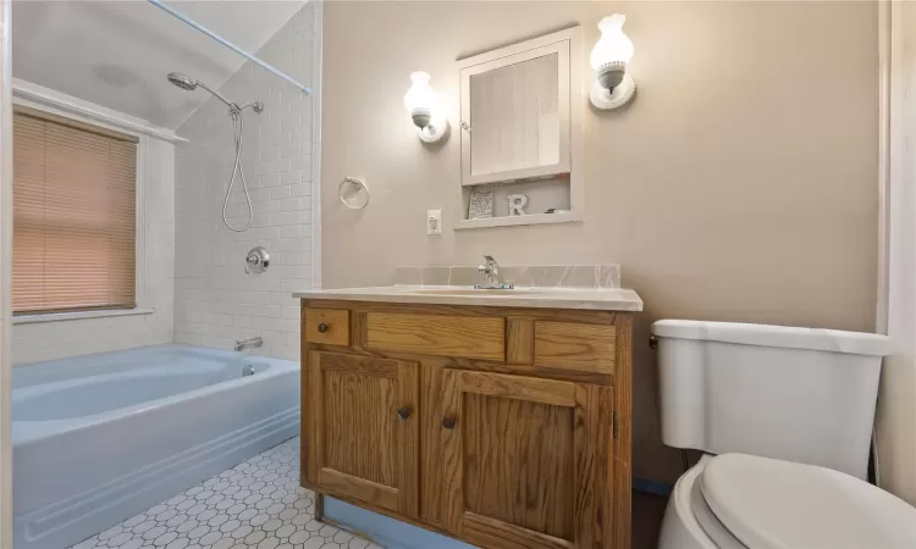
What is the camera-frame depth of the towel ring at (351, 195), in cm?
199.3
